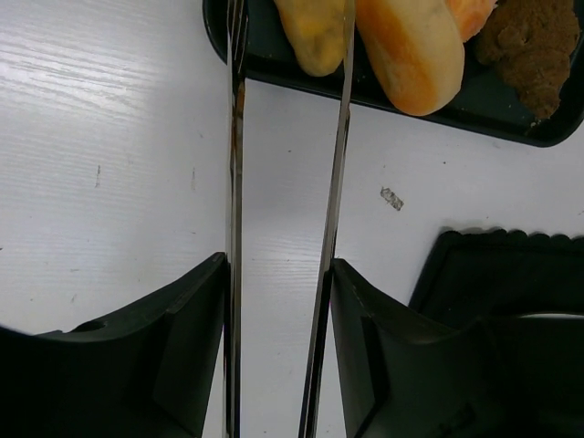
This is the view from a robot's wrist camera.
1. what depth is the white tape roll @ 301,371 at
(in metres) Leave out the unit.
White tape roll not found.
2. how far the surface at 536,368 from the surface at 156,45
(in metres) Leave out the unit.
0.257
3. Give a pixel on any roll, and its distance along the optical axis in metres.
411,55, 0.204 meters
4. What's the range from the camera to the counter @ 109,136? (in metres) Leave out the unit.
0.239
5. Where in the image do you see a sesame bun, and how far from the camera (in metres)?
No sesame bun in view.
